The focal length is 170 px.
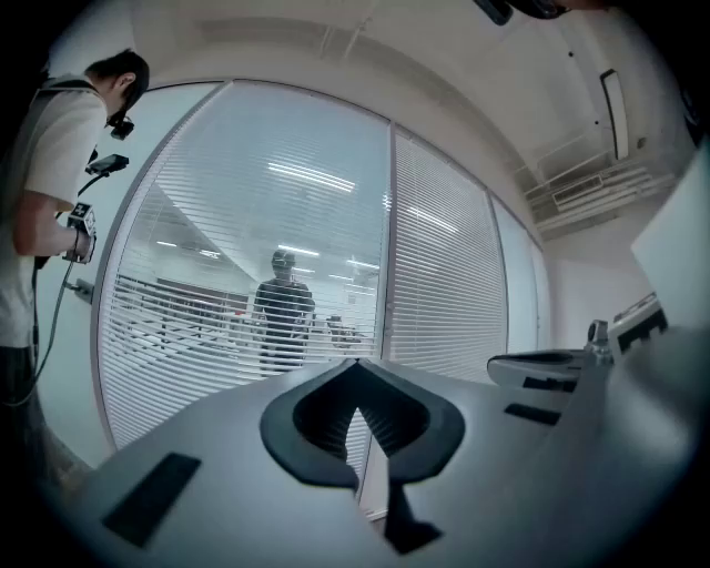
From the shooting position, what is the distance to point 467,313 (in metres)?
0.79

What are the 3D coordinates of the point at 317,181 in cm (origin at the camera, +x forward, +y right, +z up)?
(60.8, -15.7, 41.2)

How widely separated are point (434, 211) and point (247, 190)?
891mm

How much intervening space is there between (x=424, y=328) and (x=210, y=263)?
81.6 cm

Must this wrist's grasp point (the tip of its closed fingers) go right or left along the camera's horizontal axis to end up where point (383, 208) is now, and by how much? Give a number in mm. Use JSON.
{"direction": "right", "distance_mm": 110}

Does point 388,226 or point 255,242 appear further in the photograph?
point 388,226

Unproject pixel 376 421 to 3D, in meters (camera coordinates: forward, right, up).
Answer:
(0.082, 0.012, -0.082)

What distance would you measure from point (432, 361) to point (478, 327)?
1.357 ft

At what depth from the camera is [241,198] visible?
1.596 ft

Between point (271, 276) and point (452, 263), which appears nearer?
point (271, 276)

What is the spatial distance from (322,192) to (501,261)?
1.37 m

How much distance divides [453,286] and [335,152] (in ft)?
2.86

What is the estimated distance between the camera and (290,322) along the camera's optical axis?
48.9 centimetres

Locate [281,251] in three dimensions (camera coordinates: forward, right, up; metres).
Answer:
(0.517, -0.247, 0.104)

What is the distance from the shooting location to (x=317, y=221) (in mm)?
581

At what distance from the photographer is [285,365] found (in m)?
0.46

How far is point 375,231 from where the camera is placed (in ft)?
2.18

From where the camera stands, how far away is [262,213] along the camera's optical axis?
0.51 metres

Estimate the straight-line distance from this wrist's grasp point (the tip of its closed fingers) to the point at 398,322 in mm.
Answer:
533

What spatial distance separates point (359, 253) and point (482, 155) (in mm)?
2024

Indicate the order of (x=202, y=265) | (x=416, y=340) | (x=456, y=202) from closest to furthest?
(x=202, y=265)
(x=416, y=340)
(x=456, y=202)

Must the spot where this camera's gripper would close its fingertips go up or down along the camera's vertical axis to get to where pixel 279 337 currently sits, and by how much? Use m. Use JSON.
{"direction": "down", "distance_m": 0.114}

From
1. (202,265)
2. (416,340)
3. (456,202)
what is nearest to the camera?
(202,265)

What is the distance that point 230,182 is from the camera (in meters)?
0.47

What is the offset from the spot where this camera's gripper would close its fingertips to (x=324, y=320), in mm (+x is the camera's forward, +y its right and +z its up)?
(417, -112, -67)

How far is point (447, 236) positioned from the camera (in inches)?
32.97

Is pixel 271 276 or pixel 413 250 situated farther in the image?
pixel 413 250
